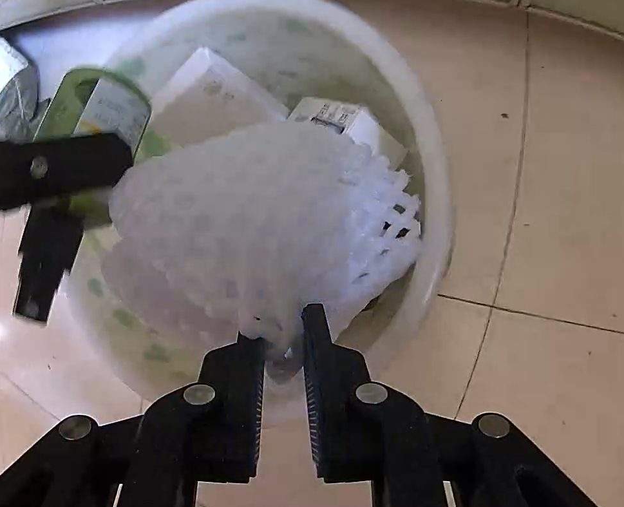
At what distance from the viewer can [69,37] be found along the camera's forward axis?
0.971ft

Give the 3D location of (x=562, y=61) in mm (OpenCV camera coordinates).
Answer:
(179, -127, 214)

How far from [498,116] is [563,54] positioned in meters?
0.076

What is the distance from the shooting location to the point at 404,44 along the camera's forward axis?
0.245 metres

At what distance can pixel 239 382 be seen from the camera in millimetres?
84

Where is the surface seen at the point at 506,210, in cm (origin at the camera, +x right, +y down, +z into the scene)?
(12.5, -2.5, 23.2)

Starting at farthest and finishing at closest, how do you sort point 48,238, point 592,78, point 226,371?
point 592,78 > point 48,238 > point 226,371

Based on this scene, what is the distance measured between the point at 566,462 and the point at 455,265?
0.623 feet

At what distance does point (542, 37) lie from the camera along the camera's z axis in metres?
0.216

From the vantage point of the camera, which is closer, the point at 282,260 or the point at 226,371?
the point at 226,371

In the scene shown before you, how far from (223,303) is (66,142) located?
0.235 ft

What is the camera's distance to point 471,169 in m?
0.238

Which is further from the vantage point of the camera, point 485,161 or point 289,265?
point 485,161

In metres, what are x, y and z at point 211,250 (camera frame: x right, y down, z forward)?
(-0.032, -0.001, 0.123)

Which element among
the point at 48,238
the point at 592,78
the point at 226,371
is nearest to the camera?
the point at 226,371

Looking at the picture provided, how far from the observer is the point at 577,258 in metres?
0.219

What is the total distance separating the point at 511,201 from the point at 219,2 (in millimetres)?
205

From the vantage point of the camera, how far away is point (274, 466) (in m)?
0.300

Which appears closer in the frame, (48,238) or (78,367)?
(48,238)

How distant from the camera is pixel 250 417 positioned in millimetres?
76

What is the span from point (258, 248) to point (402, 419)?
0.073 m

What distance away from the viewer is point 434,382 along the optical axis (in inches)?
10.13

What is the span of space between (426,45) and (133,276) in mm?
238
